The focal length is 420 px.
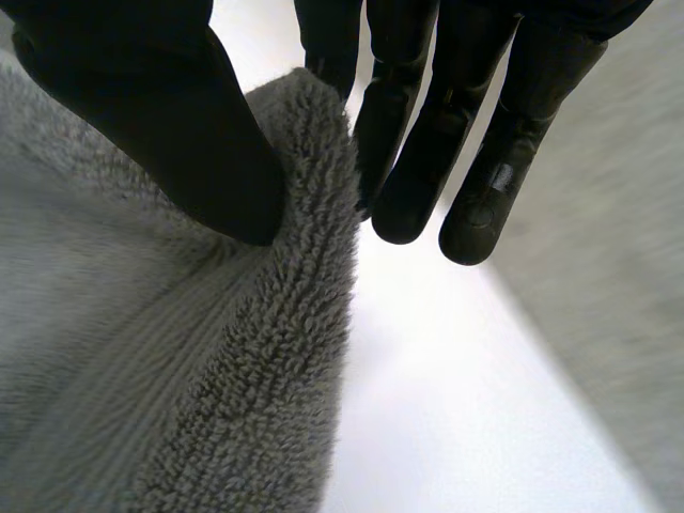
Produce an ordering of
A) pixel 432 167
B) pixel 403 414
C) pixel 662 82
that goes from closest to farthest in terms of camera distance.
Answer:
pixel 432 167, pixel 403 414, pixel 662 82

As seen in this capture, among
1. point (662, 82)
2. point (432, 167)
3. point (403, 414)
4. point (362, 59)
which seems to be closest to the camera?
point (432, 167)

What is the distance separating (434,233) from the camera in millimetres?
584

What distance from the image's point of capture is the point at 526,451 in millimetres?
427

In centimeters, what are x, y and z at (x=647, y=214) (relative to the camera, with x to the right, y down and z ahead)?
(37.3, -4.7, 50.3)

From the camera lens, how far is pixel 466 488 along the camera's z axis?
0.341 m

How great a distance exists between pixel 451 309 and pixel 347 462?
0.830 feet

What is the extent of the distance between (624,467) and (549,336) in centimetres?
18.8

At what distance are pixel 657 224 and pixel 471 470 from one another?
14.69 inches

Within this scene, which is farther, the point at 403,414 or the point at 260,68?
the point at 260,68

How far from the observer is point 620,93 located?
507 mm

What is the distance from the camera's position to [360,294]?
0.399 metres

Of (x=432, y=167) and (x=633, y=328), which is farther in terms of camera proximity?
(x=633, y=328)

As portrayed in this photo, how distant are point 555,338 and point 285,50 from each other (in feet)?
1.909

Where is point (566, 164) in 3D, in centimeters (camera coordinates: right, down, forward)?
(30.2, -11.8, 55.3)

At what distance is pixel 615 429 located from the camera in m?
0.551

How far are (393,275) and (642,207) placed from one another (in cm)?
32.3

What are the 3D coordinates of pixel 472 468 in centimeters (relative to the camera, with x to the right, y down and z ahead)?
(11.6, 18.6, 36.0)

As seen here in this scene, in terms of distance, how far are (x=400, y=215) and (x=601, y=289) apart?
20.50 inches

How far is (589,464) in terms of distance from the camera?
0.496 metres

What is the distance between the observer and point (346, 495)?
27.6 centimetres

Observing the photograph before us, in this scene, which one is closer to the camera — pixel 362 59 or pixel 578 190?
pixel 578 190

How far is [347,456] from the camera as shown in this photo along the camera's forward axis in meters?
0.294
